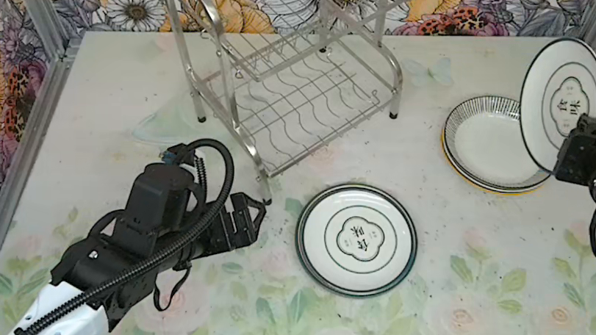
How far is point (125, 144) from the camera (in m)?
1.085
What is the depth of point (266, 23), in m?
1.233
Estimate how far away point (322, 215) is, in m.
0.937
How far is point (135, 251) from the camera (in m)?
0.597
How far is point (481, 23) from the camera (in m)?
1.263
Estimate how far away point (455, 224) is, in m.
0.963
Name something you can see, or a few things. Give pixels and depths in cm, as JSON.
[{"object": "silver wire dish rack", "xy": [295, 62], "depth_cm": 76.6}]
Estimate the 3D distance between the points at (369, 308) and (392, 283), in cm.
5.7
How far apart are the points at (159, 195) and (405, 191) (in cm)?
54.0
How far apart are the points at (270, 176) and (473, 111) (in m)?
0.419
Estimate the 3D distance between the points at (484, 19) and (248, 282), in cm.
76.7
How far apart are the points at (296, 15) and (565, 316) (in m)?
0.745
